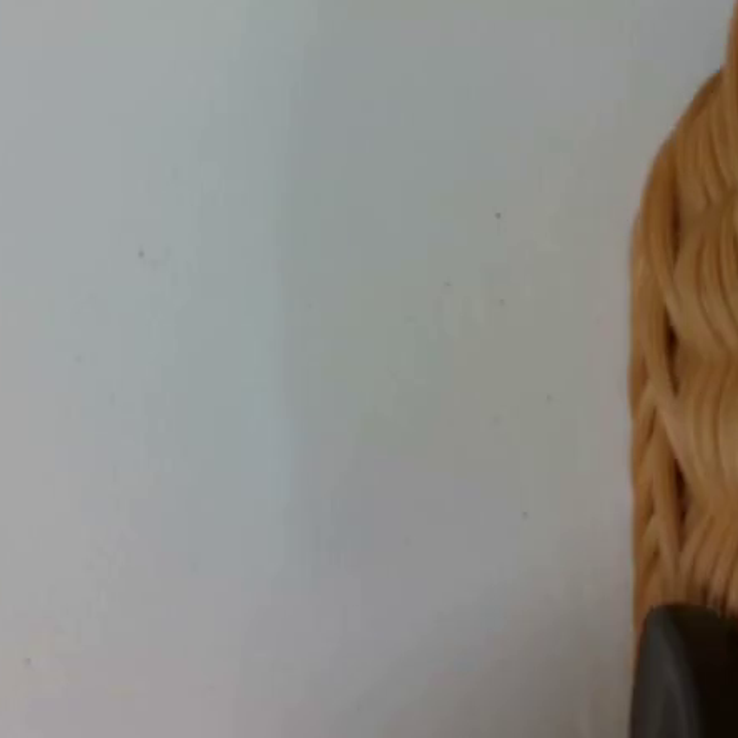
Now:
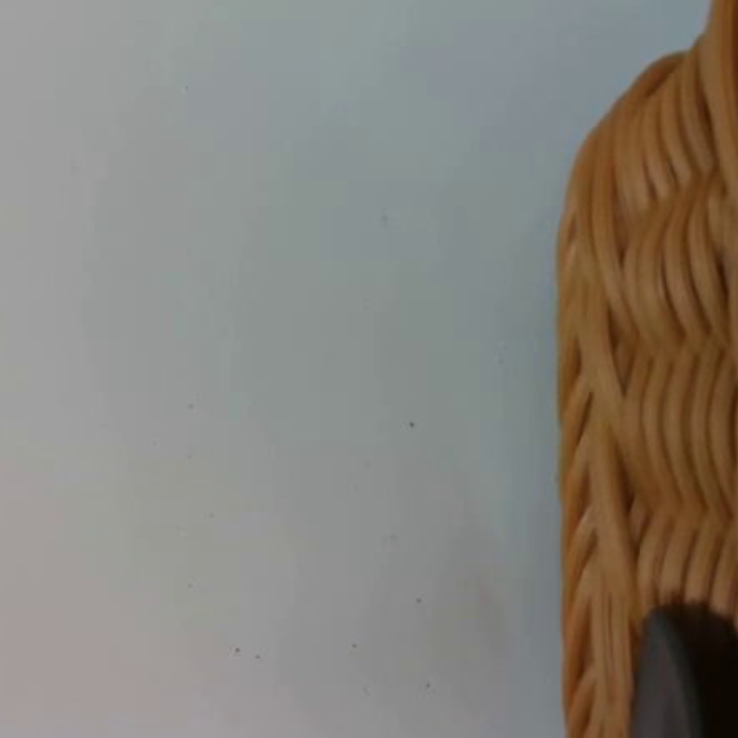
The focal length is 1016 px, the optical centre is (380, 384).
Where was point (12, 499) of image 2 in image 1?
[242, 380]
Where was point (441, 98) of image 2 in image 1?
out of view
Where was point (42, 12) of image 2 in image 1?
out of view
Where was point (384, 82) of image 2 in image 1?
out of view
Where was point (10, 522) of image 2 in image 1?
[243, 418]
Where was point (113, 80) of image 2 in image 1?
out of view
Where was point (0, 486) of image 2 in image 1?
[221, 360]
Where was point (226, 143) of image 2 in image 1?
out of view
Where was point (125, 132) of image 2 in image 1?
out of view
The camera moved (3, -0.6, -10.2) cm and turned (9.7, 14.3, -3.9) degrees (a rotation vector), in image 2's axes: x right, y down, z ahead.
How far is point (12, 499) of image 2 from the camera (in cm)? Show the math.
Match in image 1: (242, 380)
Lens distortion: small
Without the rotation = (242, 380) rotated by (-9.7, -14.3, 3.9) degrees = (-41, 541)
Shift in x = -41 - 12 = -53 px
Pixels from centre = -41 - 380 = -421 px
Depth = (focal length * move right - pixels from centre * move ahead) / shift = (1016 * 3 - (-421) * (-10.2)) / (-53) = (3048 - 4294.2) / (-53) = -1246.2 / (-53) = 23.5 cm
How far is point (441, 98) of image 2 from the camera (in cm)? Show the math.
Match in image 1: out of view, so can't triangulate
Depth by eye ≈ 32.1 cm
